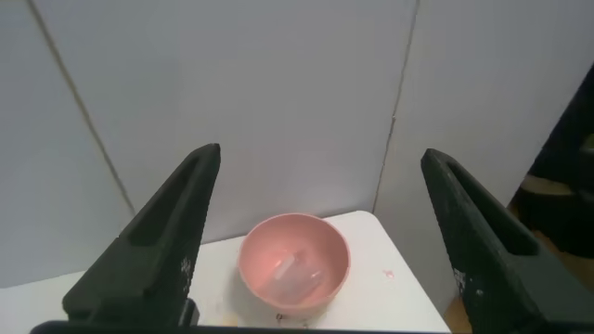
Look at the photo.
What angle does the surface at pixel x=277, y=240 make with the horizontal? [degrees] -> 58
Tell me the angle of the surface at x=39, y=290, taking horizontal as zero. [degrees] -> 0
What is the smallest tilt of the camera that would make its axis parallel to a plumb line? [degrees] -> 52
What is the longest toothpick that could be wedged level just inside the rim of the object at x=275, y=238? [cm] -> 13.6
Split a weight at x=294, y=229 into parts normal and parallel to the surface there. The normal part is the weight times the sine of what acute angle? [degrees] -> 25
